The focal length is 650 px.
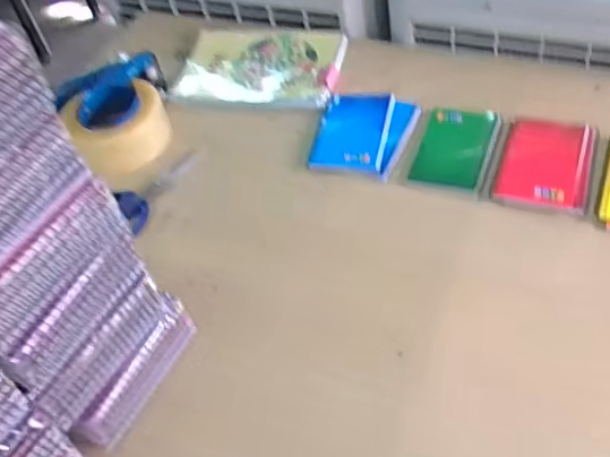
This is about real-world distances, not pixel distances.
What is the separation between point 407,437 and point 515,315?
16.1cm

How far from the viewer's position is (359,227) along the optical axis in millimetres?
673

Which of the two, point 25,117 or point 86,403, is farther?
point 86,403

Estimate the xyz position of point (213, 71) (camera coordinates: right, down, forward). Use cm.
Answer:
(-13.2, -22.6, 94.2)

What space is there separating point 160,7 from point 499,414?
904mm

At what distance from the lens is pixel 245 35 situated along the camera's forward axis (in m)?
0.992

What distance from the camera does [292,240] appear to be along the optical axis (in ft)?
2.237

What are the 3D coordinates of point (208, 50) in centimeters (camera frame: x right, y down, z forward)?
(-14.4, -26.7, 97.7)

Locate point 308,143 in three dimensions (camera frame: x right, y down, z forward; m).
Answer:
(0.005, -0.108, 0.815)

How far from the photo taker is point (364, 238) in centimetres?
66.4

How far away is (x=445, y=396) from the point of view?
55.5 cm

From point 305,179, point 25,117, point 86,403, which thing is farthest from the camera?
point 305,179

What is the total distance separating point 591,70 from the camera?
832mm

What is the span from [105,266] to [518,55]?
2.082 ft

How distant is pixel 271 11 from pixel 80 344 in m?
0.668

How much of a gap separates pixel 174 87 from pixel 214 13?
0.675ft

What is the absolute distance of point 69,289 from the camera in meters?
0.486

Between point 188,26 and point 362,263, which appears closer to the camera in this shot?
point 362,263

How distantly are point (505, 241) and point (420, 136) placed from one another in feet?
0.627

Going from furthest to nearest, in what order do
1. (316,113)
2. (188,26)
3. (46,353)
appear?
(188,26) > (316,113) > (46,353)

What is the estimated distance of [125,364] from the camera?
56.4 cm

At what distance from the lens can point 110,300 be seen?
0.531m

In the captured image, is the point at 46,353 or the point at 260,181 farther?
the point at 260,181
